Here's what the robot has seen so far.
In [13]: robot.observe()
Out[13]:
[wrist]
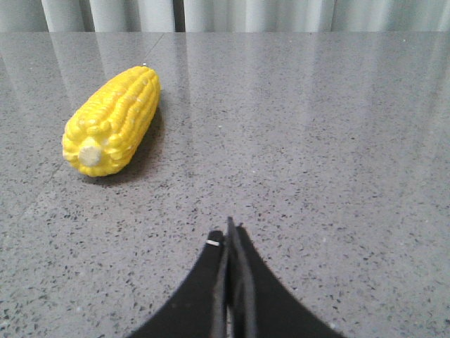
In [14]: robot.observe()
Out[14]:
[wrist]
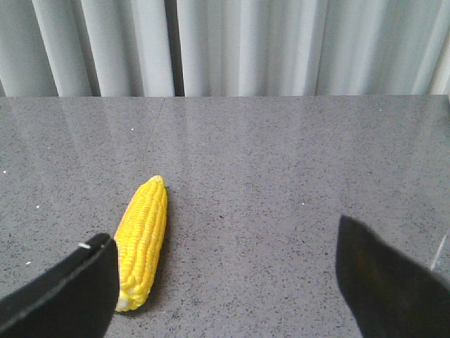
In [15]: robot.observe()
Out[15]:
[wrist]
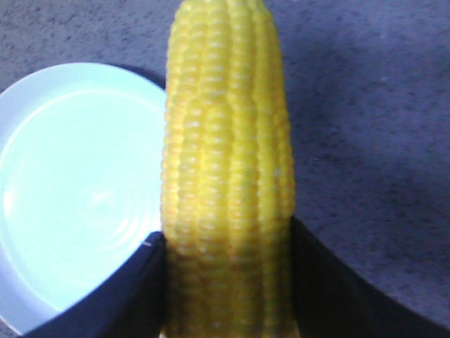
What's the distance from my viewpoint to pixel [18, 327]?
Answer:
22.3 cm
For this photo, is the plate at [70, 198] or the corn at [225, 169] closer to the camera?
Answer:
The corn
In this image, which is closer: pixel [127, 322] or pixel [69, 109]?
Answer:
Pixel [127, 322]
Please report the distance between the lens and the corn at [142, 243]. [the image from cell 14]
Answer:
32.7 cm
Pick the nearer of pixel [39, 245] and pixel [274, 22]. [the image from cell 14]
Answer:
Pixel [39, 245]
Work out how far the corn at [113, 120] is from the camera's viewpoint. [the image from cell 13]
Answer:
23.4 cm
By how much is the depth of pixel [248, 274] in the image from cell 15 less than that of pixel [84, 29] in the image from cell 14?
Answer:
57.0 cm
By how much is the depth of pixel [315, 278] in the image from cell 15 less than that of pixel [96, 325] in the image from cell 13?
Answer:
6.6 cm
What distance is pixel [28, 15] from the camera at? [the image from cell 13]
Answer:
67.4 cm
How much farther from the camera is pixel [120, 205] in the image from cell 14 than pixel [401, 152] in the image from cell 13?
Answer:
16.1 cm
